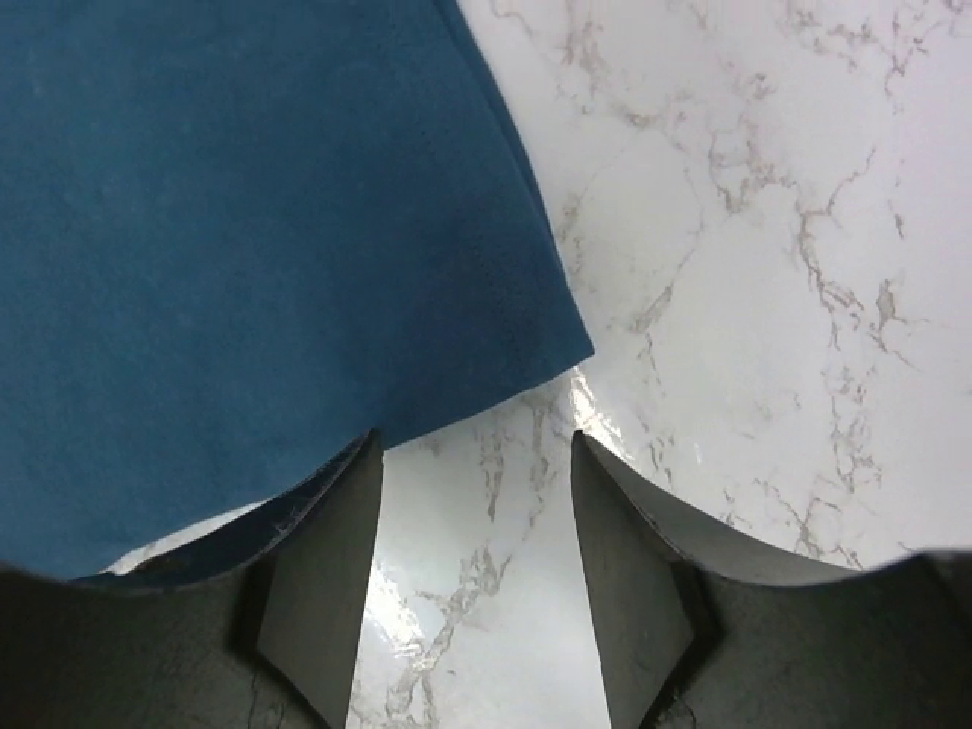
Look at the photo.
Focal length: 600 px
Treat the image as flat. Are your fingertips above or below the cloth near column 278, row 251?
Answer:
The fingertips appear below the cloth near column 278, row 251 in the image.
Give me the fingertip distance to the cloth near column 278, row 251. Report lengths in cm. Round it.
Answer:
That's about 7 cm.
